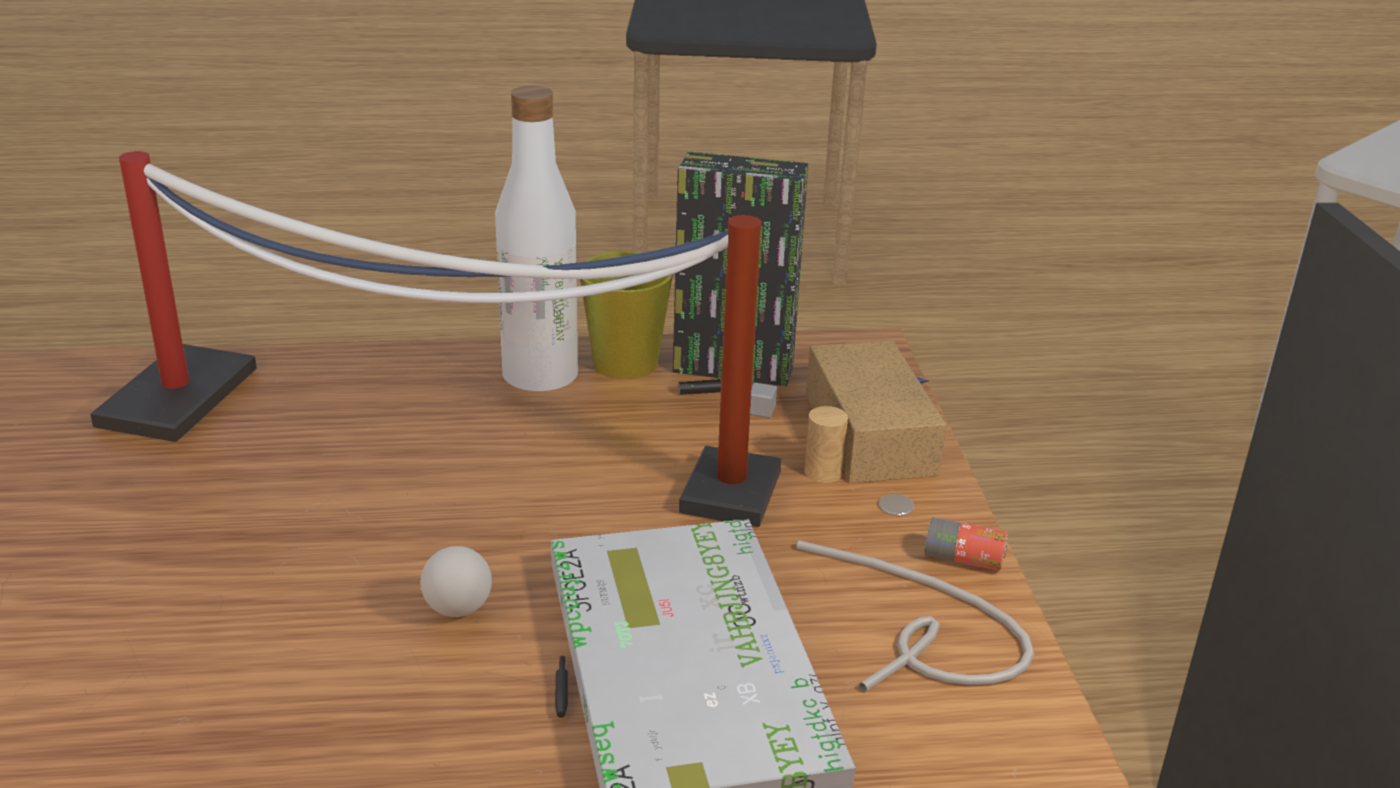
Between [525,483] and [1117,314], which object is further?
[1117,314]

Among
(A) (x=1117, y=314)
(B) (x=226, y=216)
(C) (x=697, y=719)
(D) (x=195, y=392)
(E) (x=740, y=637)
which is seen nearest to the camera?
(C) (x=697, y=719)

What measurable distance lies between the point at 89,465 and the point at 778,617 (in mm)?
508

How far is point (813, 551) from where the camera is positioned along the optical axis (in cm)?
92.8

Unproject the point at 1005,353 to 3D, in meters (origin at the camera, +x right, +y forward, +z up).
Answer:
(0.532, 2.452, 0.071)

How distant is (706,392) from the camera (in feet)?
3.616

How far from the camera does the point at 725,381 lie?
93.3cm

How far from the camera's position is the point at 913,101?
11.811ft

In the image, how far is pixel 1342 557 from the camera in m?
1.186

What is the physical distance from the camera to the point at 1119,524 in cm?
201.9

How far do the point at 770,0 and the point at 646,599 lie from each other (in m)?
2.016

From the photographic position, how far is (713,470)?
3.234 feet

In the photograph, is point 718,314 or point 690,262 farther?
point 718,314

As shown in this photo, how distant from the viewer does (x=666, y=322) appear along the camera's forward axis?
2512mm

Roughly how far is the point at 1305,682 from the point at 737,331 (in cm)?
68.4

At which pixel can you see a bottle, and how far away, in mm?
(536, 239), 1036 mm

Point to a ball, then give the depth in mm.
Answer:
(456, 581), 839 mm

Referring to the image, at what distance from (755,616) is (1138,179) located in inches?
102.47

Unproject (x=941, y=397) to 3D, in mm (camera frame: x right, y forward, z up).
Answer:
(397, 2314, -6)
